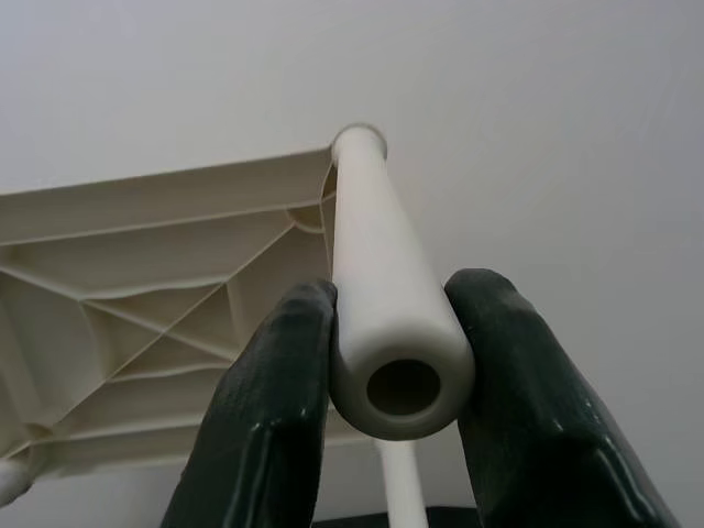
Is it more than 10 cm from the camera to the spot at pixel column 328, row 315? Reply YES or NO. NO
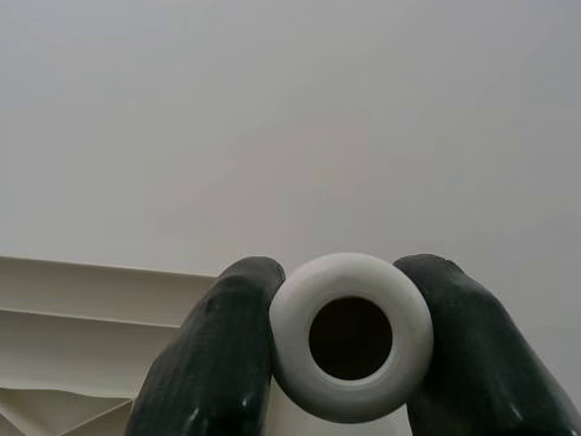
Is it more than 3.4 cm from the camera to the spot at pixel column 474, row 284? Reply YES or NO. YES
